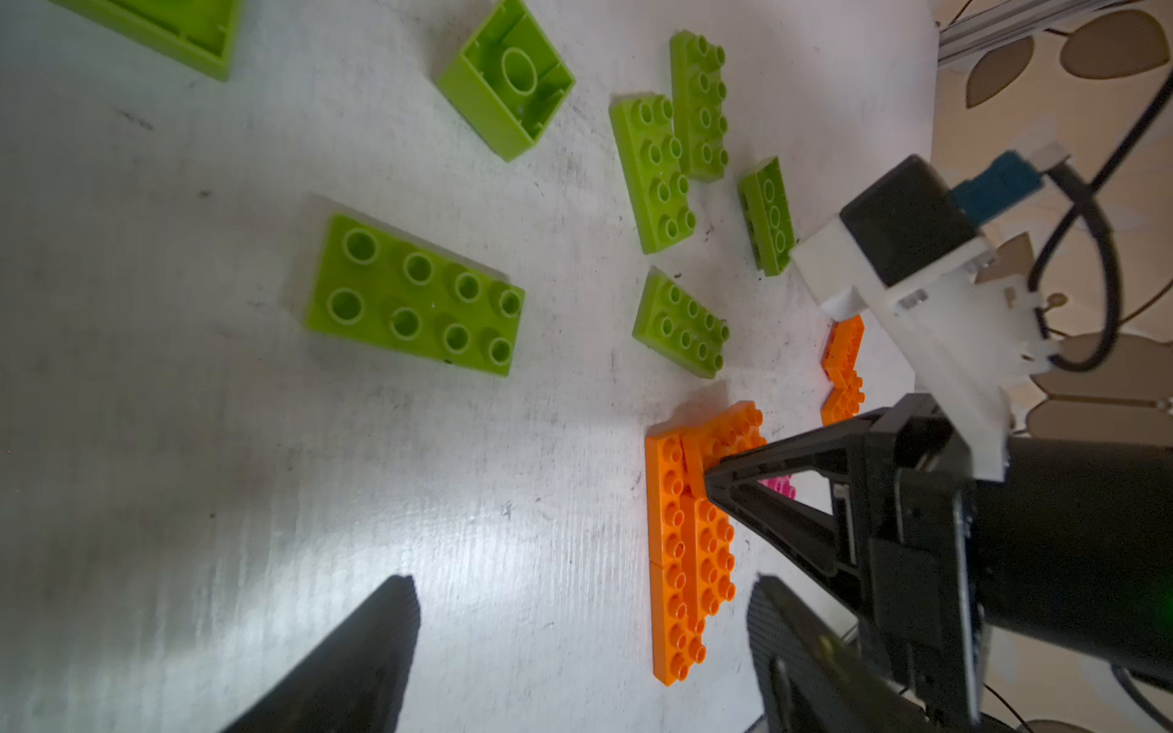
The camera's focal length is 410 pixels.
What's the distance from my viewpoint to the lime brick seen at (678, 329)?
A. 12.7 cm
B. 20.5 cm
B
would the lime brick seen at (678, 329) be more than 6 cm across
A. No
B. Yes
A
